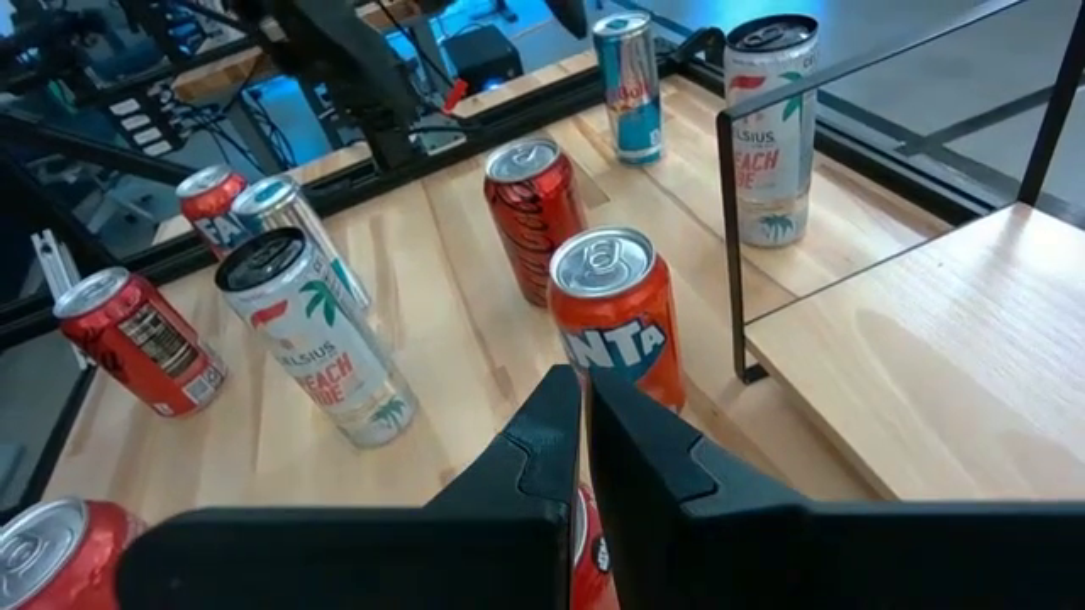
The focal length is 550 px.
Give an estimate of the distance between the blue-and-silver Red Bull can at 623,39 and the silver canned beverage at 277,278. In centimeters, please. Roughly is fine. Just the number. 36
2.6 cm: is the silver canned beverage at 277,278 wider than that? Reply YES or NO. YES.
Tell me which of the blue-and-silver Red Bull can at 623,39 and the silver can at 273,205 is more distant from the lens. blue-and-silver Red Bull can
